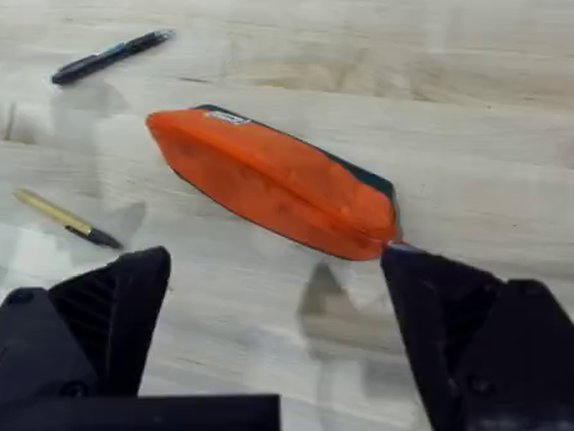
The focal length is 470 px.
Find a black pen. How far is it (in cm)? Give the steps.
Location: (92, 63)
Endpoints: (52, 81), (165, 31)
Size in pixels = √((165 − 52)² + (81 − 31)²) = 124 px
Actual size ≈ 13.9 cm
Depth = focal length × actual size ÷ size in pixels = 470 × 13.9 ÷ 124 = 52.7 cm
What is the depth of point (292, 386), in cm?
41.9
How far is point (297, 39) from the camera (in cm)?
45.6
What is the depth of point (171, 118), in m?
0.381
